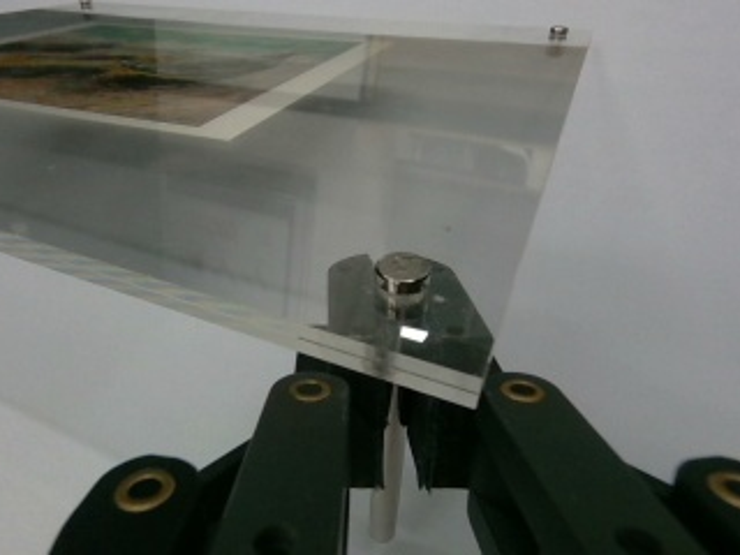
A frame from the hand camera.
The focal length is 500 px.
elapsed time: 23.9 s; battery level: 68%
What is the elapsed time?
23.9 s
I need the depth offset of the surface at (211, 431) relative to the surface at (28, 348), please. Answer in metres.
-0.022 metres
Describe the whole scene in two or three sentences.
A dark two-jawed gripper reaches in from the bottom of the view, its jaws around a pale rod beneath the corner of a clear panel. A shiny metal stud sits at that corner, with two more studs along the far edge. A picture with a pale border is held in the panel, and the background is plain and whitish.
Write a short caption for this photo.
A robot gripper at the corner of a clear picture frame with metal studs.
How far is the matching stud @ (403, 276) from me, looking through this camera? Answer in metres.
0.088 metres
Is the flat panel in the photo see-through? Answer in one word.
Yes
